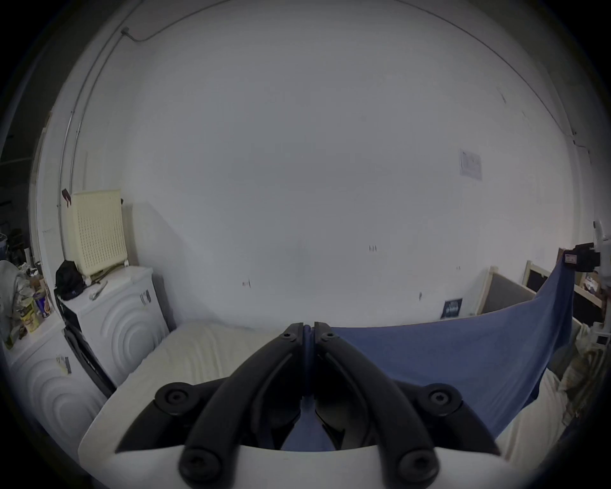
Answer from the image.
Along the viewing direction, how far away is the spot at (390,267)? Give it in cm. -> 85.5 cm
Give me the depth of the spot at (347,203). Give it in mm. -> 799 mm
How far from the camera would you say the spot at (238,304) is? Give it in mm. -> 929 mm
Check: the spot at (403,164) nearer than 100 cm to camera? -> Yes
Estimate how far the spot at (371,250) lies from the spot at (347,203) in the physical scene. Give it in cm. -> 25.2 cm
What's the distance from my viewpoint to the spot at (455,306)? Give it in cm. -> 89.0 cm
